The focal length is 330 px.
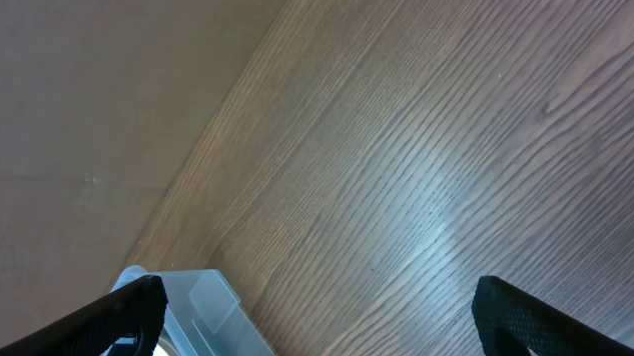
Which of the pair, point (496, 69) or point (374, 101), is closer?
point (496, 69)

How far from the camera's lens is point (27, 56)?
331 millimetres

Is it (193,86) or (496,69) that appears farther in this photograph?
(193,86)

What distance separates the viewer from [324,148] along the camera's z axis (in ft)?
1.410

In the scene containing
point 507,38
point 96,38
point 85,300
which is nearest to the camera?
point 507,38

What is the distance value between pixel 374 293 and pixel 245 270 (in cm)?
19.4

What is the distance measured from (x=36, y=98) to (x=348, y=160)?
36.4 centimetres

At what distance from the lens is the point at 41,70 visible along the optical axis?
345 mm

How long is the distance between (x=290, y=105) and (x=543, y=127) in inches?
11.84

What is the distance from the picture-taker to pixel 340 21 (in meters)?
0.434

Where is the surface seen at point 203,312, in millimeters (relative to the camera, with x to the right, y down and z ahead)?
(-174, 208, 499)

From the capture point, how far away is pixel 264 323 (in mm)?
451

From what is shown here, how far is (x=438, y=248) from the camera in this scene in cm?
35.4

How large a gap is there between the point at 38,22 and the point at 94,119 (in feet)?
0.407

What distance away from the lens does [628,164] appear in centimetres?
28.6

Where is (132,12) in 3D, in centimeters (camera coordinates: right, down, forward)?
(-21.2, -19.0, 36.7)

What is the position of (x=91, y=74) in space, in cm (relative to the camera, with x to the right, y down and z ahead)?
(-26.7, -12.3, 37.9)

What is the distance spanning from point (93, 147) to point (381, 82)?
1.284 feet

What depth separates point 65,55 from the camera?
35.1 centimetres

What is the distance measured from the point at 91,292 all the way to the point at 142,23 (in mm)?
508

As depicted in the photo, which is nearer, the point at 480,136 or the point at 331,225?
the point at 480,136

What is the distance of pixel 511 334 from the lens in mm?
79

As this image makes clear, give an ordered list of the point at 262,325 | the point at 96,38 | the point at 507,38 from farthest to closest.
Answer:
the point at 262,325, the point at 96,38, the point at 507,38
